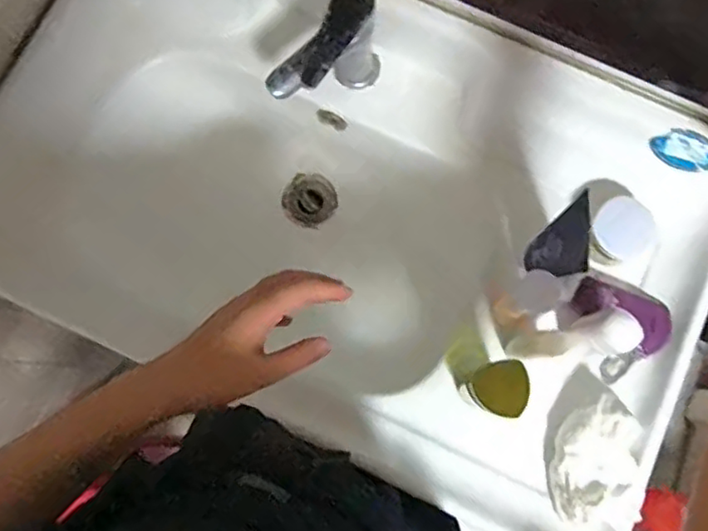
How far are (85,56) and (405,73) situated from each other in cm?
36.3

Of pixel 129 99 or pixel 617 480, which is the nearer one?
pixel 617 480

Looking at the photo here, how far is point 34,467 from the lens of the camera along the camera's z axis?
417 millimetres

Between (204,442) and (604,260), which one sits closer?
(204,442)

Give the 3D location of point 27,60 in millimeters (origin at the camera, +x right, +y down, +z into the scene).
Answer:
(-354, -226, 731)

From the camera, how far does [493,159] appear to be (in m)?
0.743

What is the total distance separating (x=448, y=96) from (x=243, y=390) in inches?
17.21

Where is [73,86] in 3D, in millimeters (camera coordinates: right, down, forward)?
(-311, -201, 744)

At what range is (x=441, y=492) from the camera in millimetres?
655

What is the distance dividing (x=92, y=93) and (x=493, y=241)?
1.590ft

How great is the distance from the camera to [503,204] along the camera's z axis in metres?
0.737

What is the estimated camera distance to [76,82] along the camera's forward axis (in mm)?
746

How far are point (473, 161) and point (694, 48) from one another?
0.986ft

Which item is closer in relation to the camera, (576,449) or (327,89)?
(576,449)

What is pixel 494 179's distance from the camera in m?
0.743

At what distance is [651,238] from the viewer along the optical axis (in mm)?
697

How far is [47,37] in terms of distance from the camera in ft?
2.418

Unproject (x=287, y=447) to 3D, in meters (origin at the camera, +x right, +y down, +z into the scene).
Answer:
(-0.050, 0.143, 0.526)

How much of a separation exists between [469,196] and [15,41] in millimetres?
534

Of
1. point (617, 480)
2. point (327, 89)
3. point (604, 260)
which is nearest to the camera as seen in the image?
point (617, 480)

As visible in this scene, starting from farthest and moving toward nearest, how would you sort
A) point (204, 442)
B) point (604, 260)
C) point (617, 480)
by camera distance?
point (604, 260) > point (617, 480) > point (204, 442)

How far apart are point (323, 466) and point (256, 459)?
0.239 ft

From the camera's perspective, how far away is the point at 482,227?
0.750 m
